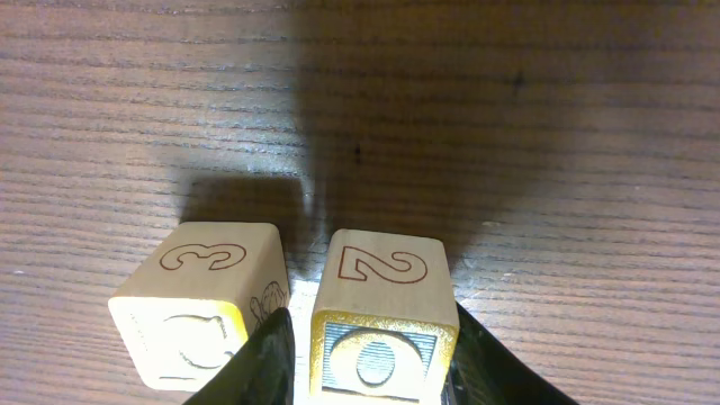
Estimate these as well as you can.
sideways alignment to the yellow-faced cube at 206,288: left 3 cm
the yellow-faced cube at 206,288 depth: 8 cm
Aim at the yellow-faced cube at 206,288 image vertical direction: up
